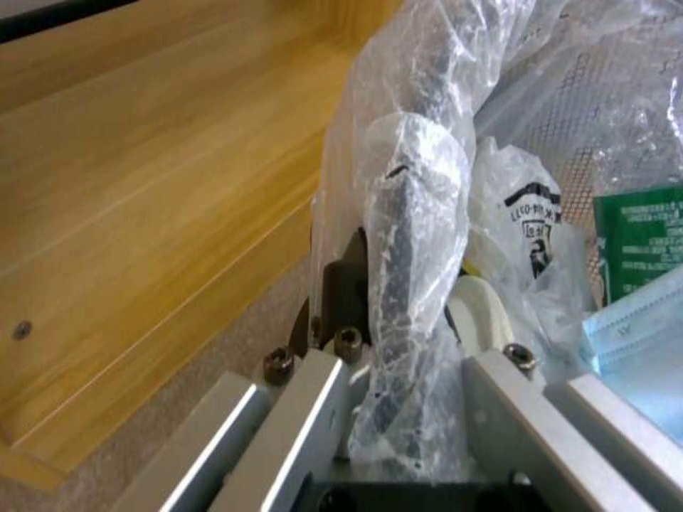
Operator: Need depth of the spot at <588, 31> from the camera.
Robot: around 0.157 m
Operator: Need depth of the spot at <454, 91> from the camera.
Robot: around 0.120 m
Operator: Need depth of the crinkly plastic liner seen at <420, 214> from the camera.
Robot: around 0.103 m
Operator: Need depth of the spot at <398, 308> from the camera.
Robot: around 0.098 m
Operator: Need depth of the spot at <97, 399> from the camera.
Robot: around 0.307 m
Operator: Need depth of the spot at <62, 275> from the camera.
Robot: around 0.330 m
